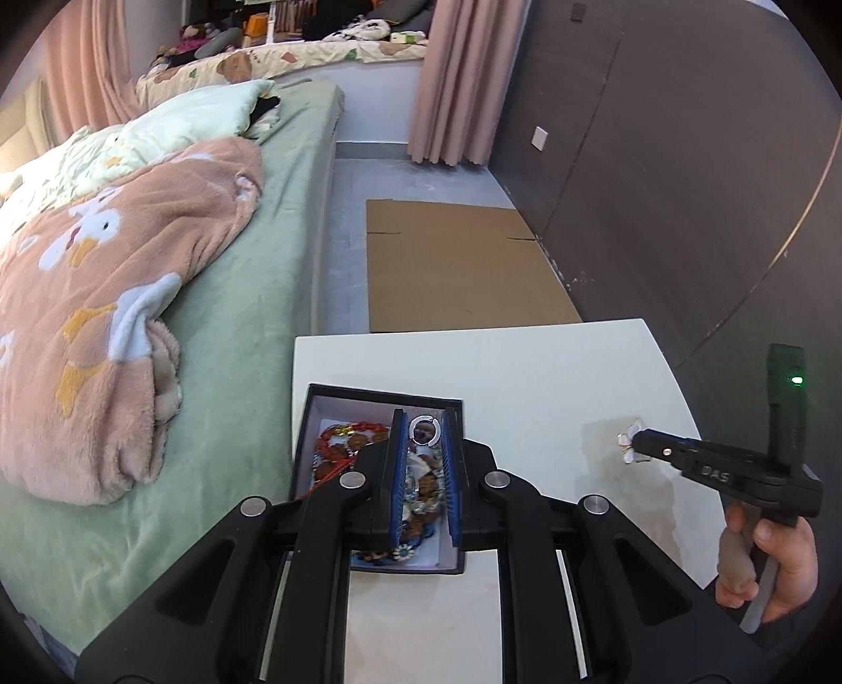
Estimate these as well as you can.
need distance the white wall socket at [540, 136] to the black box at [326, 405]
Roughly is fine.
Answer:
1372 millimetres
